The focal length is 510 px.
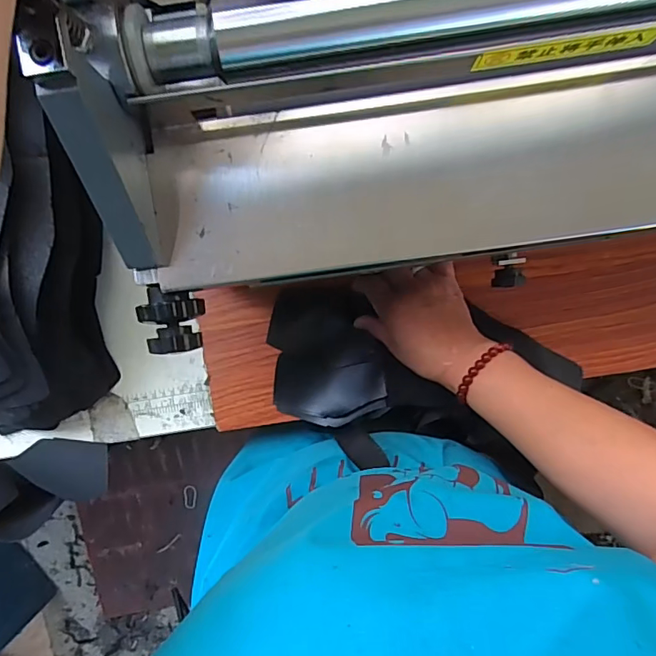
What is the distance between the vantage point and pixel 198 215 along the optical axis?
327 millimetres

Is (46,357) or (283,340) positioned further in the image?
(283,340)

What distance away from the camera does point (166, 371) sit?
1.737 feet

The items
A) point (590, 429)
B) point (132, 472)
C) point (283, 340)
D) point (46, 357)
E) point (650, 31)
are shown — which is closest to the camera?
point (650, 31)

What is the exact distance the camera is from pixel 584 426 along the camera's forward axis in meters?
0.352

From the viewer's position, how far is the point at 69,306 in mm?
438

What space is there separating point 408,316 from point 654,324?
27.6 centimetres

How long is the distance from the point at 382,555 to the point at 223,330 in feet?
1.170

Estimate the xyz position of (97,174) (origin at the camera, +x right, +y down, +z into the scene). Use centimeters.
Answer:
(-12.3, -8.1, 27.6)

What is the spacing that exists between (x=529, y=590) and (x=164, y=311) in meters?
0.269

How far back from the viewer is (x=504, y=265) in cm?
40.0

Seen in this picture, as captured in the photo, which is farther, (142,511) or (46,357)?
(142,511)

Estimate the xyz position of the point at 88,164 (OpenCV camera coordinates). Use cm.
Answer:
(-12.6, -8.4, 27.1)

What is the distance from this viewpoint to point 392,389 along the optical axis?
491mm

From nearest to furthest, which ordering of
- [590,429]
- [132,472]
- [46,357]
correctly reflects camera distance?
[590,429]
[46,357]
[132,472]

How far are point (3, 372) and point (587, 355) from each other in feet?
1.819

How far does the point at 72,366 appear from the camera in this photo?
459mm

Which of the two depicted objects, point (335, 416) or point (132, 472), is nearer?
point (335, 416)

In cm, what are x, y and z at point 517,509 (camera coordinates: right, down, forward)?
(10.3, 10.0, 27.1)

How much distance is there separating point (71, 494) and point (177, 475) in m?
0.750

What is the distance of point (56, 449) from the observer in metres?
0.527

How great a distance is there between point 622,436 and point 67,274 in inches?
17.43

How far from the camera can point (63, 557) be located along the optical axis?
1274 mm
